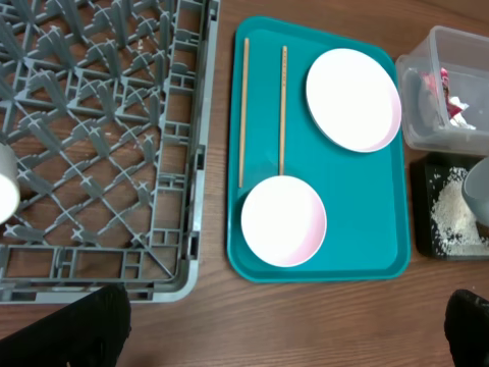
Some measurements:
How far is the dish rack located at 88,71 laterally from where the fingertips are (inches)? left: 10.0 in
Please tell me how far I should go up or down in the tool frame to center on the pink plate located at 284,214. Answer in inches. down: 6.7 in
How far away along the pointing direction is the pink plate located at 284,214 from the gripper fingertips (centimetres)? 32.9 cm
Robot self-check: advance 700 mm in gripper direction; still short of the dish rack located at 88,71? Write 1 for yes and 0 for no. 0
